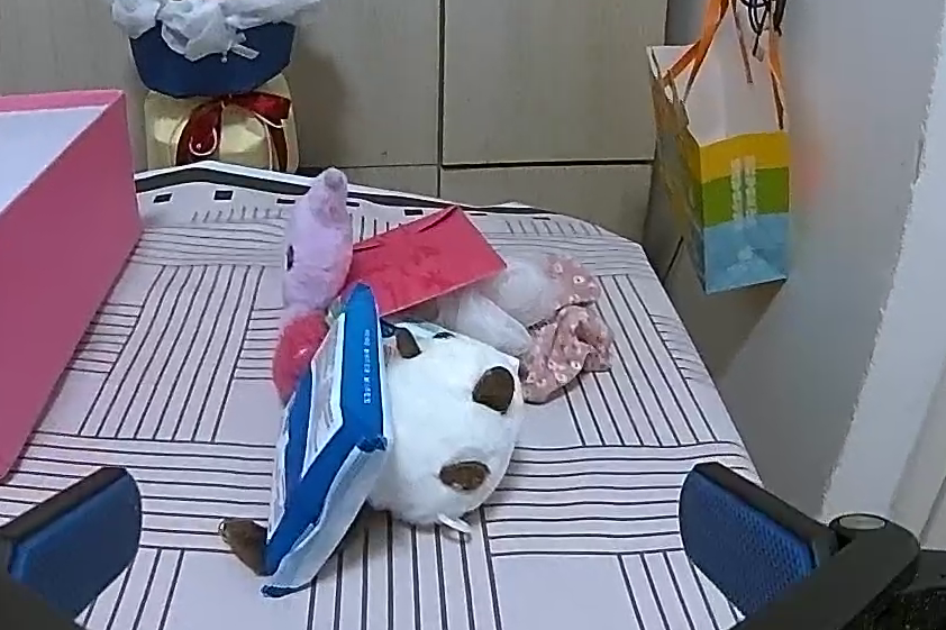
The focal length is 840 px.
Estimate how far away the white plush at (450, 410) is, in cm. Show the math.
Actual size ≈ 7.8 cm
Edge pixels: (439, 522), (459, 335)
Apparent size = √((459 − 439)² + (522 − 335)²) = 188 px
Depth = focal length × actual size / apparent size = 840 × 7.8 / 188 = 34.9 cm
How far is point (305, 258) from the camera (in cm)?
46.6
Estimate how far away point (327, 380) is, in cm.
33.4
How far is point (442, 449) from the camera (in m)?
0.324
